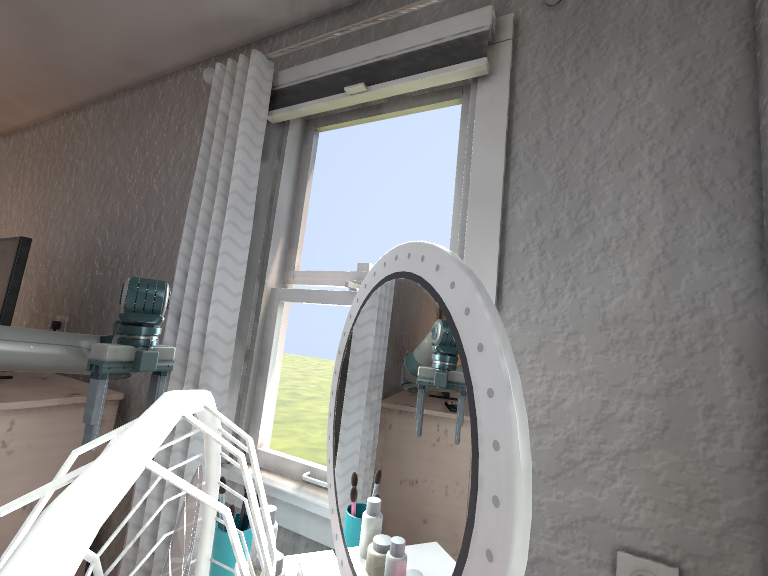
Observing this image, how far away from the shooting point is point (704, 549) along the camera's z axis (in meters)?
0.568

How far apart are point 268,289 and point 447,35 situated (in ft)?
2.718

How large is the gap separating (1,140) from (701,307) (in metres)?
3.572

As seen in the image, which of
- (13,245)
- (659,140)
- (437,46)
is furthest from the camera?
(13,245)

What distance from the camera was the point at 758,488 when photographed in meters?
0.553

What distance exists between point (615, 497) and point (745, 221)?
1.724 ft

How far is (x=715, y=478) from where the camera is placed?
57.6cm

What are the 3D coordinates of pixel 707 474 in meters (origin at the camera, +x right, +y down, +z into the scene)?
(0.523, 0.302, 0.581)

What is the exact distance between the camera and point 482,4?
917mm

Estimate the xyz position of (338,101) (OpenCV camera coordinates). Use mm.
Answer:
(-127, -521, 1006)

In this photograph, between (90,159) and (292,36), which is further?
(90,159)

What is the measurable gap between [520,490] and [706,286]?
24.23 inches

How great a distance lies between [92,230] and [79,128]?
658 mm

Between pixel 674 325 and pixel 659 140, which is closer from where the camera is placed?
pixel 674 325

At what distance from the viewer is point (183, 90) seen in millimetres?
1463

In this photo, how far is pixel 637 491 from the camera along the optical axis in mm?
616

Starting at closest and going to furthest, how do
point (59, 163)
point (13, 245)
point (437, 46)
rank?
point (437, 46)
point (13, 245)
point (59, 163)

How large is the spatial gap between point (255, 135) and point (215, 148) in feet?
0.437

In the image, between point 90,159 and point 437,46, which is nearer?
point 437,46

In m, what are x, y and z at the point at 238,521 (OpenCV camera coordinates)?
(-0.276, 0.443, 0.683)

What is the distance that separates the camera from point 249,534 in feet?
2.082

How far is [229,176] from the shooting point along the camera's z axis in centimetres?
105.5

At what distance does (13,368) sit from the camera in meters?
0.743
